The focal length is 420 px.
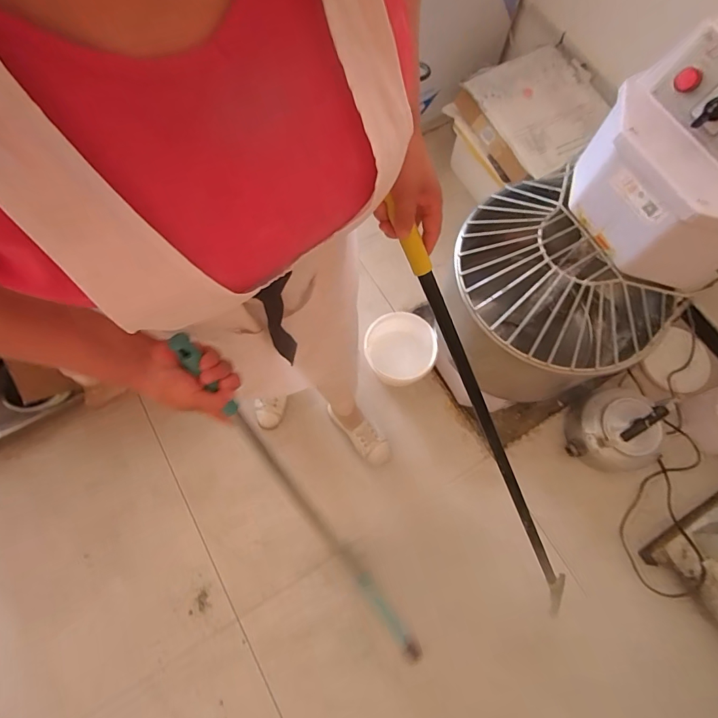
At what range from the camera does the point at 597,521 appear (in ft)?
3.753

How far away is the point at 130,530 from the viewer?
43.87 inches

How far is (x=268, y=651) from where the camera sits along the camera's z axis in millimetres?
1020

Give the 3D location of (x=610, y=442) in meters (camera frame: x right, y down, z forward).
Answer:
(0.639, 0.214, 1.070)

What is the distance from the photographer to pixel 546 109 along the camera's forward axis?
122.2 centimetres

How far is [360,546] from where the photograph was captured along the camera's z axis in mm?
1081

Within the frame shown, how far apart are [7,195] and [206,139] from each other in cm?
9.0

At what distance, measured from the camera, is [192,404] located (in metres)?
0.454

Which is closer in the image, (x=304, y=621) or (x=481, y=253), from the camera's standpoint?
(x=481, y=253)

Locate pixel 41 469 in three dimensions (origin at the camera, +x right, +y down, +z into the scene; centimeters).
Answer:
(-84.4, 29.4, 111.9)

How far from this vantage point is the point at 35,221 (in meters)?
0.182

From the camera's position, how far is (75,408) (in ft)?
3.826

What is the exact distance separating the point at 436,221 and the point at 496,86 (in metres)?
1.047

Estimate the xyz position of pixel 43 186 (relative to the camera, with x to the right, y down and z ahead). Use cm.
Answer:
(-13.3, -7.2, 17.7)

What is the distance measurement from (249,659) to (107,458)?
2.092ft

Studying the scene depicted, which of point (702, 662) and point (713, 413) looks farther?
point (713, 413)

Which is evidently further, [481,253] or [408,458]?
[408,458]

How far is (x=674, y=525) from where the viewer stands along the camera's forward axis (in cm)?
109.4

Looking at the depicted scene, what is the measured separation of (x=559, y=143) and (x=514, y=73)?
0.253 metres

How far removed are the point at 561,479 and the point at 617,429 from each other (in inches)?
9.20

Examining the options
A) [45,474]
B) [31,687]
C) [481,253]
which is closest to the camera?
[481,253]

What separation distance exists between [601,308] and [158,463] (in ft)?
3.704

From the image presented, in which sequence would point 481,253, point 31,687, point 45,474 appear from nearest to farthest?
point 481,253, point 31,687, point 45,474
